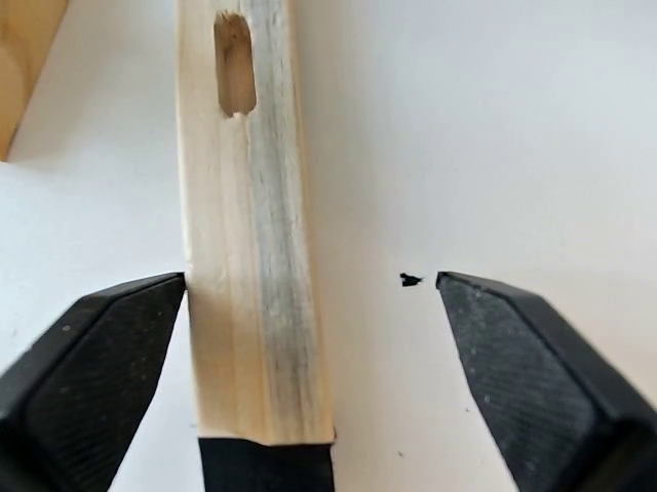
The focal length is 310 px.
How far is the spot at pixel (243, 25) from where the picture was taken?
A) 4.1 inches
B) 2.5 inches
A
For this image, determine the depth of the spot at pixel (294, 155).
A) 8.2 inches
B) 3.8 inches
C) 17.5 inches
B
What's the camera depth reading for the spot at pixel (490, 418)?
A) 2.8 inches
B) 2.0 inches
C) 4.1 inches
A
